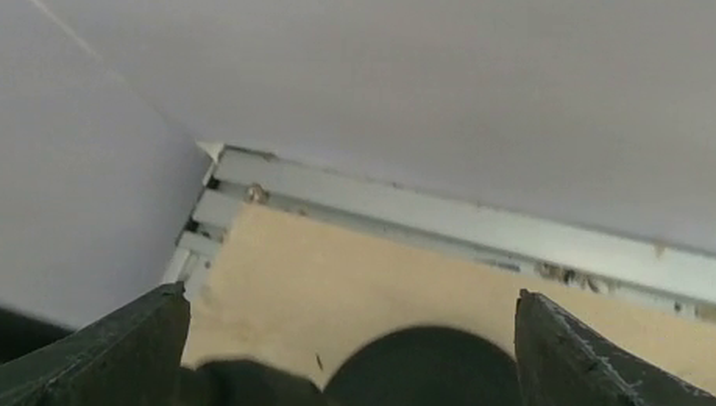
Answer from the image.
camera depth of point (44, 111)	351 millimetres
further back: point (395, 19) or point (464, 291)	Point (464, 291)
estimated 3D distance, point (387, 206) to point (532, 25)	171 millimetres
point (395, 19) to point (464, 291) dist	139 millimetres
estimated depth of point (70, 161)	370 millimetres
